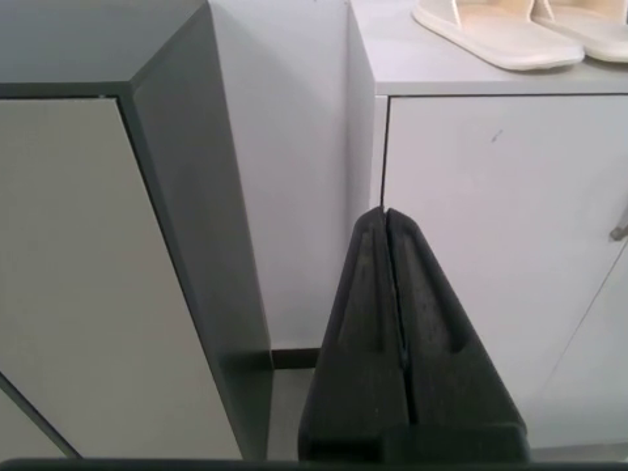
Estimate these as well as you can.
Prompt: Point to the dark cabinet.
Response: <64, 262>

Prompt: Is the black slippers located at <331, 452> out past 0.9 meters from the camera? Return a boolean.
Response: I don't see the black slippers anywhere in the frame.

